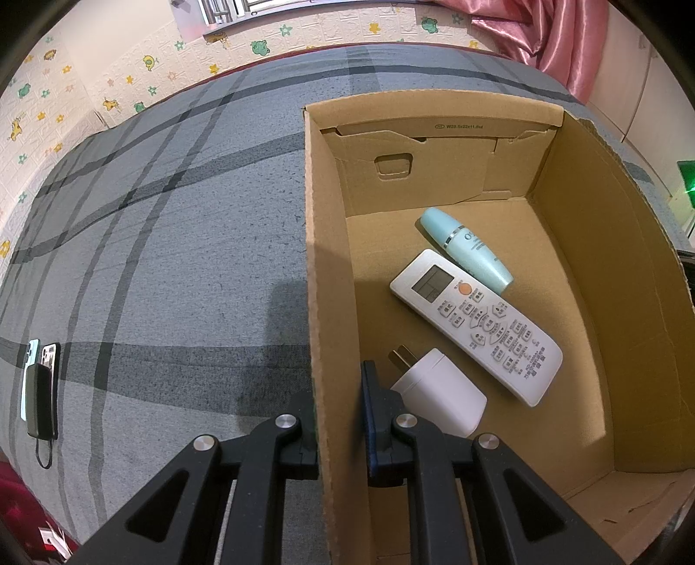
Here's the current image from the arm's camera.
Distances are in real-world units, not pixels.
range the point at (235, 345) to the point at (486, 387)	188 millimetres
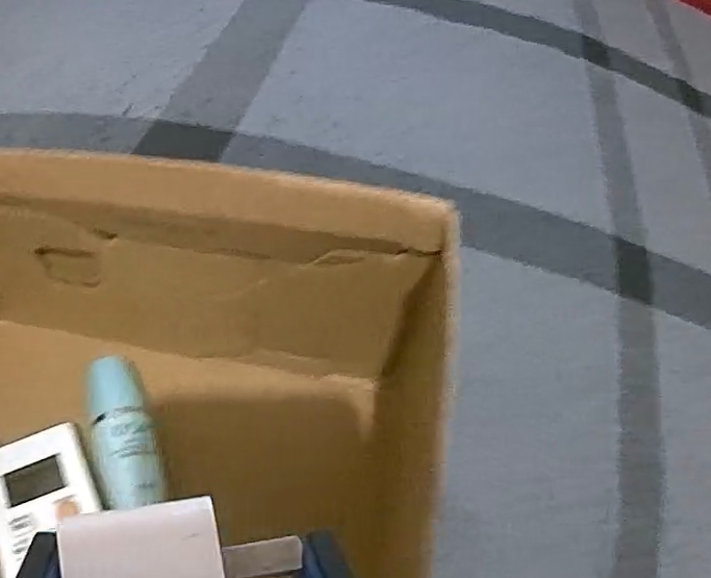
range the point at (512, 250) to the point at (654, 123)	265 millimetres
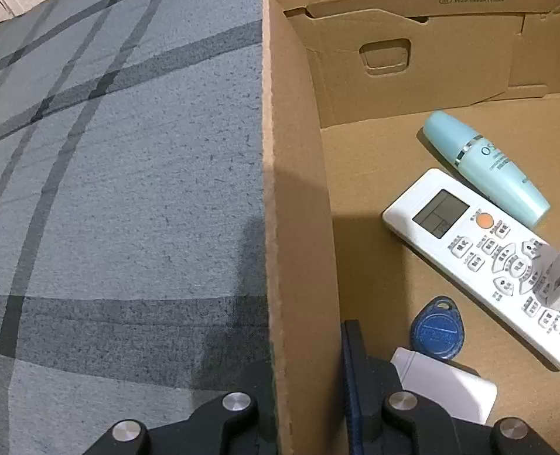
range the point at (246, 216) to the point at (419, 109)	135 millimetres
